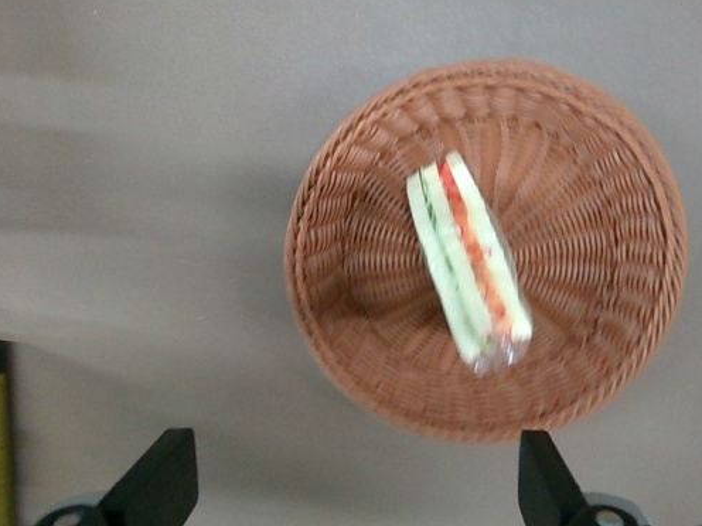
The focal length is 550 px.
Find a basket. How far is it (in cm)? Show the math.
Pixel: (612, 197)
Opposite edges: (293, 300), (680, 201)
Size in pixels = √((680 − 293)² + (300 − 201)²) = 399 px
Actual size ≈ 28.8 cm
Depth = focal length × actual size ÷ size in pixels = 550 × 28.8 ÷ 399 = 39.7 cm
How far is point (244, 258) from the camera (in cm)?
46.5
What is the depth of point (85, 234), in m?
0.46
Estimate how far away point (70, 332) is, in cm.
49.0
